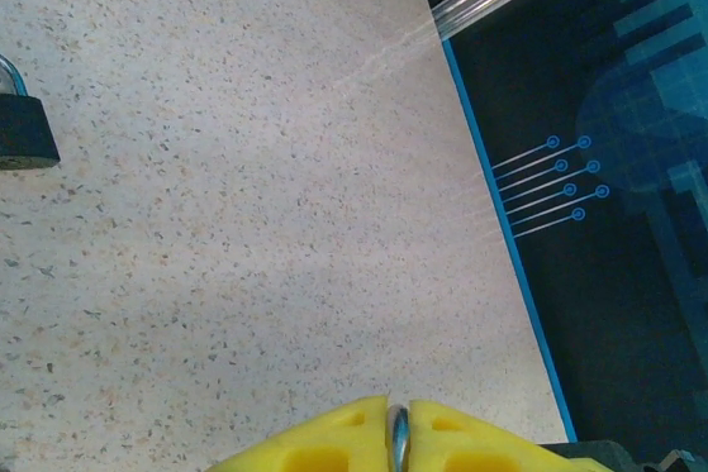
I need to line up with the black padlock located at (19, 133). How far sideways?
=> 15.0 cm left
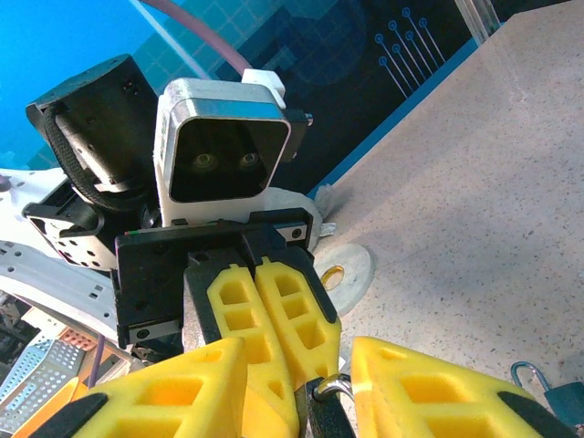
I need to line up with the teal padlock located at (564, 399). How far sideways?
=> 17.6 cm right
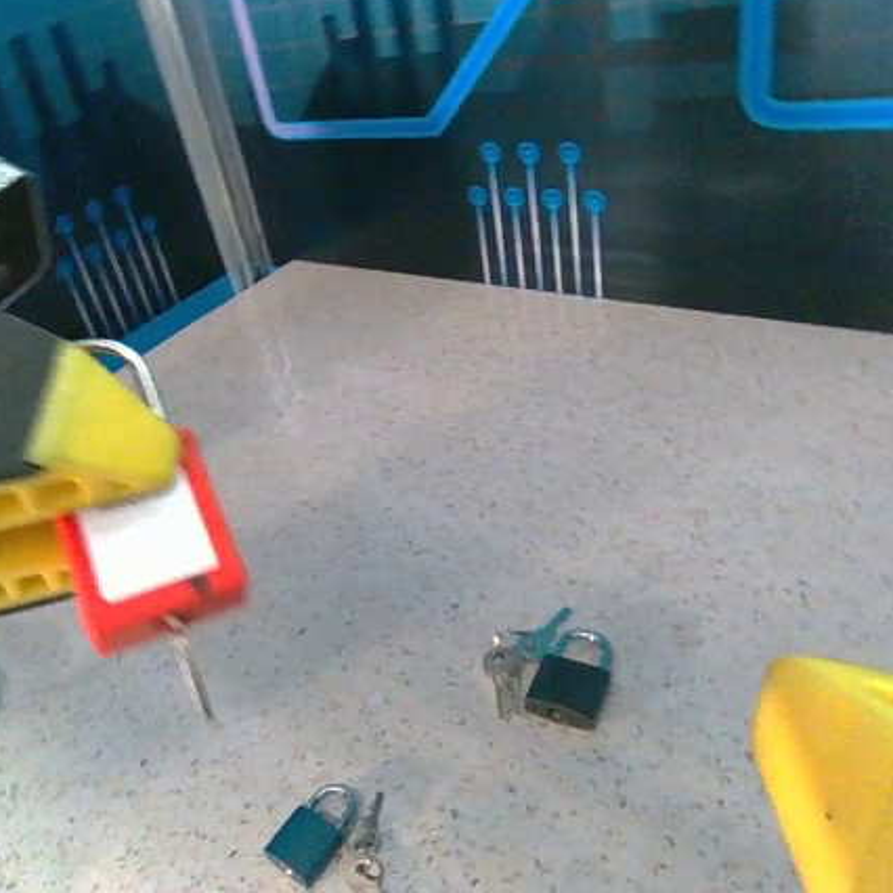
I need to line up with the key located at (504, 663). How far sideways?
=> 8.4 cm right
